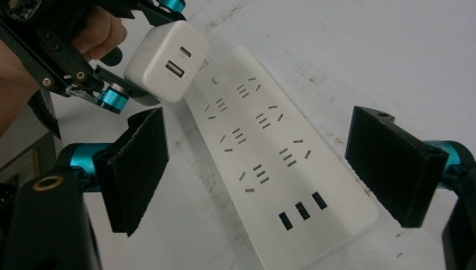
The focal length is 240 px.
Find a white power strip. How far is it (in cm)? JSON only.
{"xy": [307, 208], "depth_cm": 17.3}
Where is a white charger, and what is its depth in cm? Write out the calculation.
Pixel: (164, 64)
Edge pixels: (148, 91), (189, 25)
Span in pixels = √((189 − 148)² + (91 − 25)²) = 78 px
Real span ≈ 4.7 cm
Depth = focal length × real span ÷ span in pixels = 240 × 4.7 ÷ 78 = 14.5 cm
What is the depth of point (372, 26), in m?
0.261
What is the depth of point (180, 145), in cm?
27.6
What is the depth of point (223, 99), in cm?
24.6
